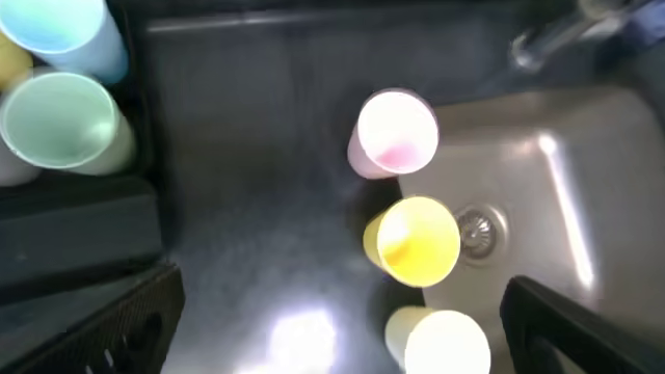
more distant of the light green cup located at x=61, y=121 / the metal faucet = metal faucet
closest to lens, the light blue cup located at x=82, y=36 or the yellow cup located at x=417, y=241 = light blue cup
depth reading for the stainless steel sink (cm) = 44.3
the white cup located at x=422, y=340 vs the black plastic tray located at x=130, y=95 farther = black plastic tray
